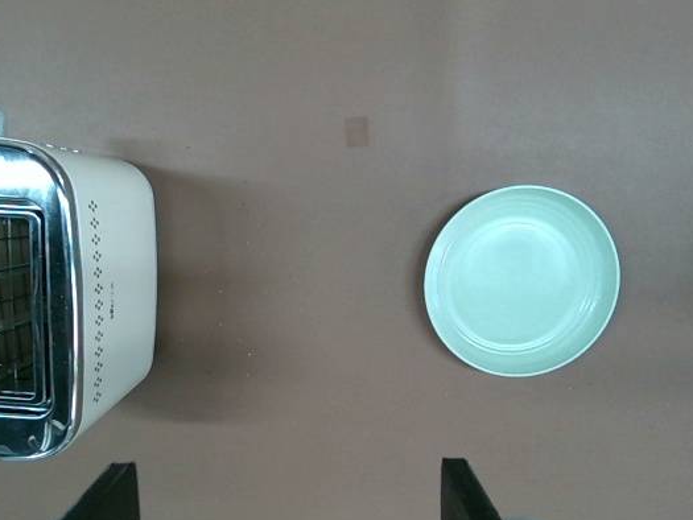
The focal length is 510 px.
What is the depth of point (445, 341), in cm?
53.1
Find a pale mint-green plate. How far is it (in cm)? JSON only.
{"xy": [522, 283], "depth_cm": 53.5}
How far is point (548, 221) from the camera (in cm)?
52.2
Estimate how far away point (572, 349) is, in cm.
53.6
